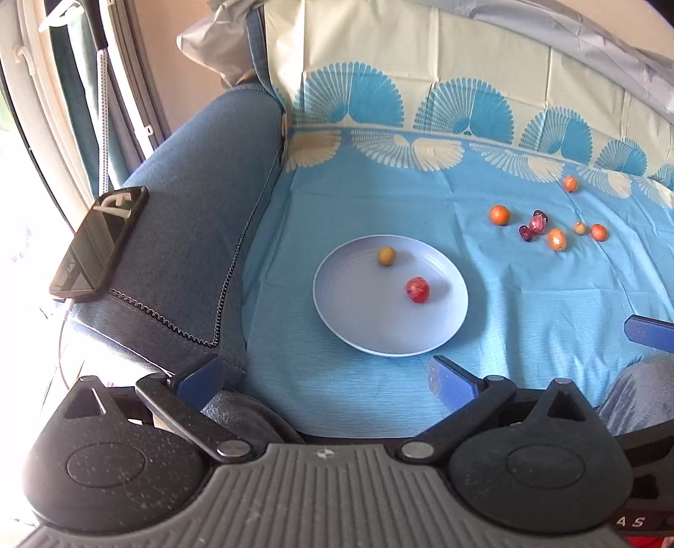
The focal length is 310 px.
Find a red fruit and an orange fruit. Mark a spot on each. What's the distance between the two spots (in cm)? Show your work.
Red fruit: pixel (417, 288), depth ≈ 38.1 cm
Orange fruit: pixel (499, 213), depth ≈ 48.8 cm
Gap in the image plane ≈ 23.0 cm
Depth gap = 48.8 - 38.1 = 10.7 cm
Total distance = sqrt(gap in the image plane^2 + depth gap^2) = sqrt(23.0^2 + 10.7^2) = 25.4 cm
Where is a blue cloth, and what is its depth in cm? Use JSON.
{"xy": [546, 315], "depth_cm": 36.7}
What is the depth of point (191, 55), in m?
0.55
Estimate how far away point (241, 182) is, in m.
0.45
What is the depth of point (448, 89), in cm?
60.9
